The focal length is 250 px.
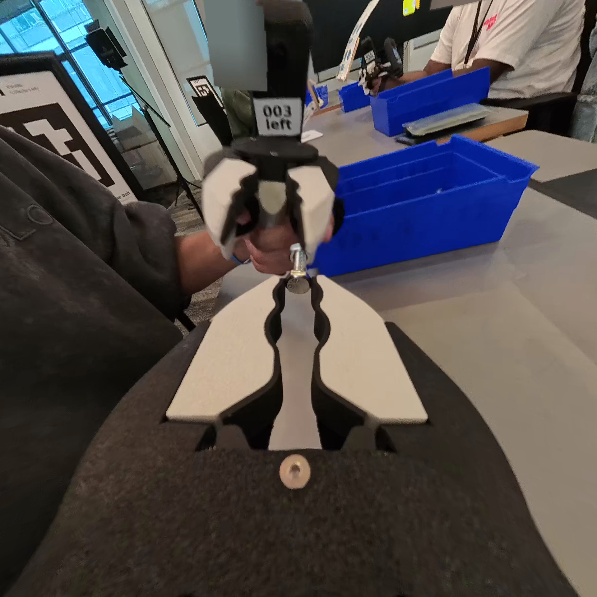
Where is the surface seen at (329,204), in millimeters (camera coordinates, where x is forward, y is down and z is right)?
(158, -60, 20)

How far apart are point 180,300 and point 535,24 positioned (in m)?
1.29

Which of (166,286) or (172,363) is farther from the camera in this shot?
(166,286)

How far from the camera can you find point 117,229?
0.35 meters

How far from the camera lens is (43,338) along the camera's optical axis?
0.23 m

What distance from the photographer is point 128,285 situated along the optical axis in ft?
1.09

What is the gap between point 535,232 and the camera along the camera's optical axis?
0.36 metres

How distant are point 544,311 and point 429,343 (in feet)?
0.41

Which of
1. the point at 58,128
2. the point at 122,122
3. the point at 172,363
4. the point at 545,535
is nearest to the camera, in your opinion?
the point at 172,363

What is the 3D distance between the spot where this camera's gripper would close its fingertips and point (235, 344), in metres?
0.07

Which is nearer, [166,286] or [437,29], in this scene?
[166,286]

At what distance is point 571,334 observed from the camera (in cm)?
24.4

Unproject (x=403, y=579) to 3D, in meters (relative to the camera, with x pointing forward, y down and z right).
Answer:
(0.038, 0.042, 0.016)

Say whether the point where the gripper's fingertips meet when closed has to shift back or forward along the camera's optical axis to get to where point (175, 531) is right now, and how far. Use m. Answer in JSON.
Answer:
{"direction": "back", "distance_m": 0.102}

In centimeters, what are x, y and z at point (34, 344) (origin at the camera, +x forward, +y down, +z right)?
(22.1, 4.1, -23.3)

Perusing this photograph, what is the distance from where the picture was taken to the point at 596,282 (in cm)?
27.8

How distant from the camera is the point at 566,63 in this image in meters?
0.86

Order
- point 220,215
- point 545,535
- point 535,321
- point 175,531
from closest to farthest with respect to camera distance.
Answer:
point 175,531 → point 220,215 → point 545,535 → point 535,321

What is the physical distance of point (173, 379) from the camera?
7.2cm

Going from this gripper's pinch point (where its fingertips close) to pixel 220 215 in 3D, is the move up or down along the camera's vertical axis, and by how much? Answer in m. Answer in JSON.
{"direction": "up", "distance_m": 0.036}

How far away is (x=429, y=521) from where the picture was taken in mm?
43

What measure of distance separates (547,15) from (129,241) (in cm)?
131.8

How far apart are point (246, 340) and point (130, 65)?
5.34 meters

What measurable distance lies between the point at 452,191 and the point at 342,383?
32.7 centimetres

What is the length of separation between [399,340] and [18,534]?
0.30 meters

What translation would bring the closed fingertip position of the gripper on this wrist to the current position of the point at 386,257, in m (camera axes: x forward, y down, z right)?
(0.237, -0.053, 0.134)

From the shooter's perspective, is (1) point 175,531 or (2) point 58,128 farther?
(2) point 58,128
